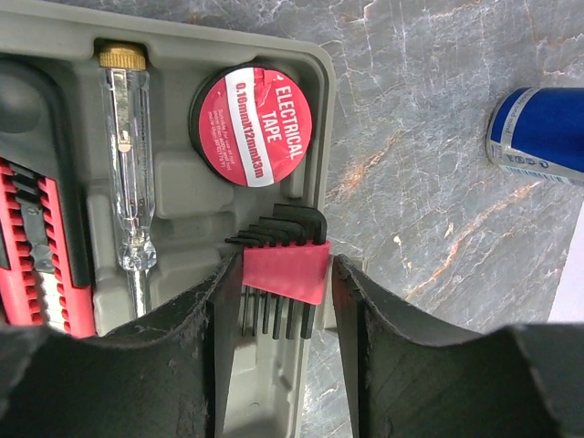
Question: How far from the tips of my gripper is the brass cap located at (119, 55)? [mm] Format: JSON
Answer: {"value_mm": 93}

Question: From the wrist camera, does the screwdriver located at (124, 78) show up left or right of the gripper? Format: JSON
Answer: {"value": "left"}

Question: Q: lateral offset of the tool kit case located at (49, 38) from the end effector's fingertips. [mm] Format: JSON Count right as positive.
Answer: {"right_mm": -60}

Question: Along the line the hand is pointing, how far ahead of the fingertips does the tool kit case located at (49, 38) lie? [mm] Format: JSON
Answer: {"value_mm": 14}

